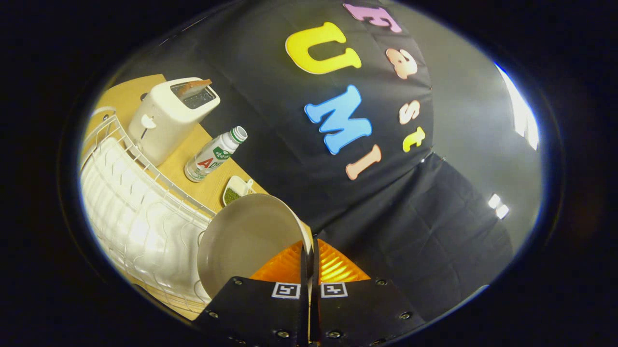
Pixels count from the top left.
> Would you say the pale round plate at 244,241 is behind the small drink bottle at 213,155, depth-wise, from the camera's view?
Nope.
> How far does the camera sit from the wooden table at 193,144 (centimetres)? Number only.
36.4
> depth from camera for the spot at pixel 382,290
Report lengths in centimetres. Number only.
5.4
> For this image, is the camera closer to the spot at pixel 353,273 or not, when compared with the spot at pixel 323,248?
Yep.
